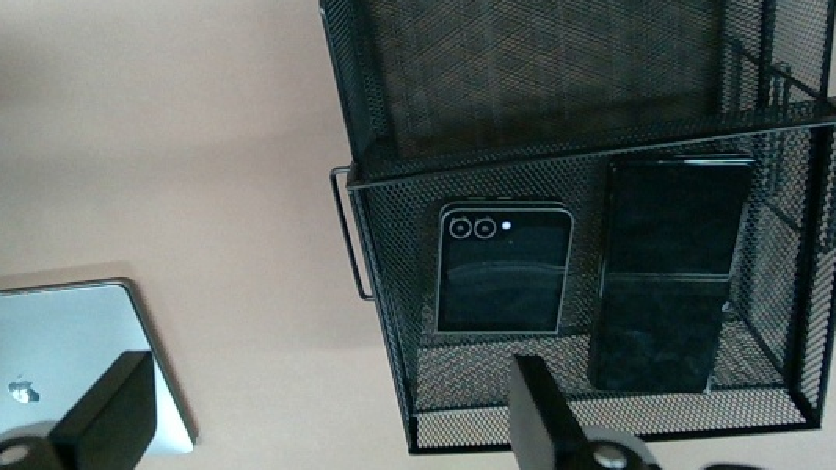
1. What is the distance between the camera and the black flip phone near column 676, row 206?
31.7 centimetres
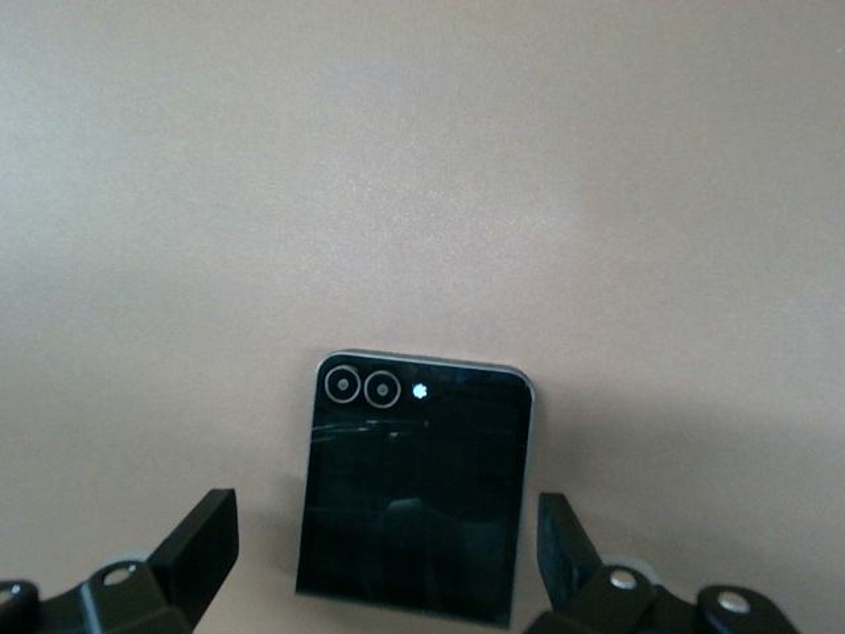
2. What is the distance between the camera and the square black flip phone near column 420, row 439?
16.9 centimetres
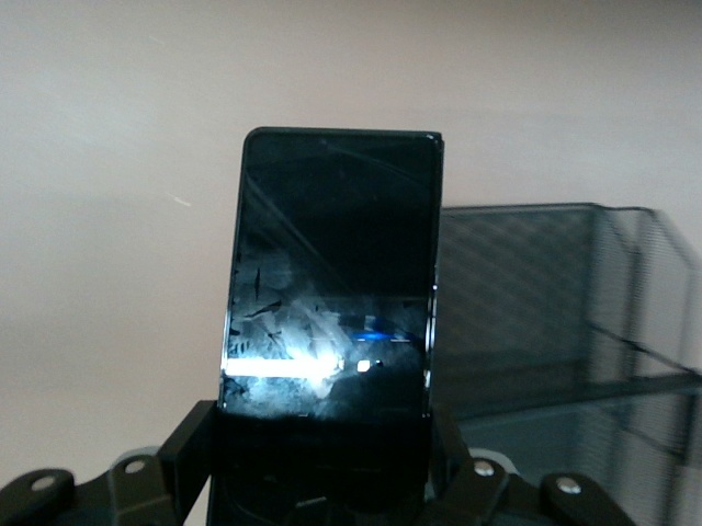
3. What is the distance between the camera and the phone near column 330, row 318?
14.4 centimetres
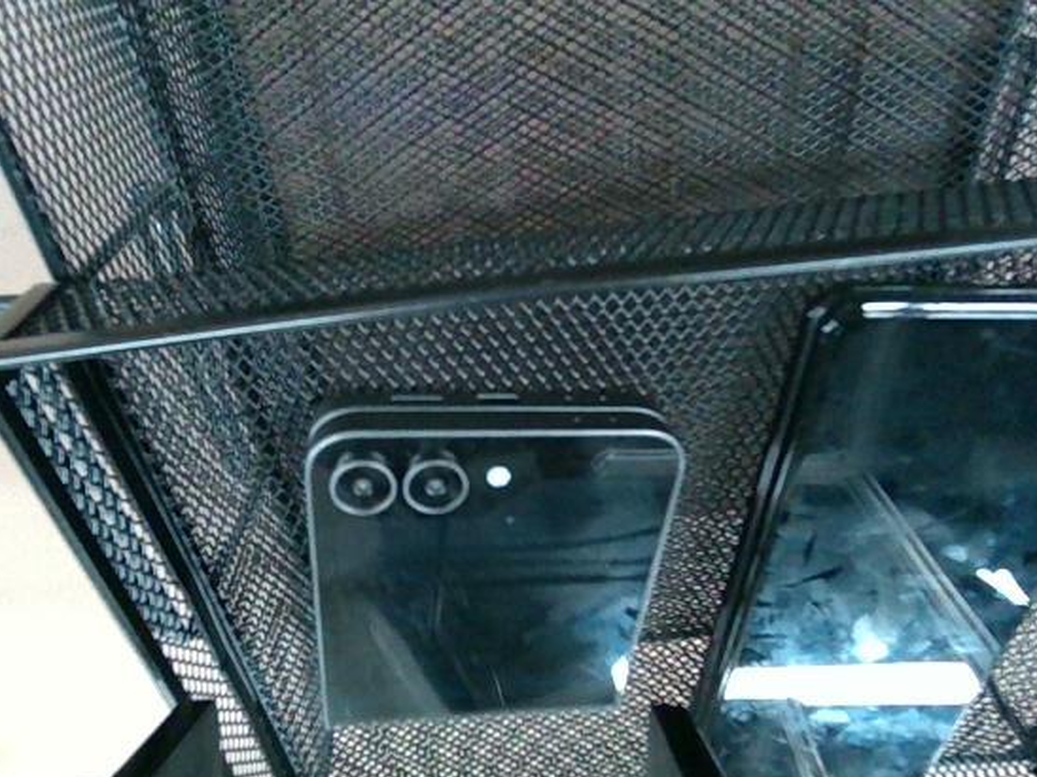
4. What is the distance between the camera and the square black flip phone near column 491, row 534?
14.8 centimetres
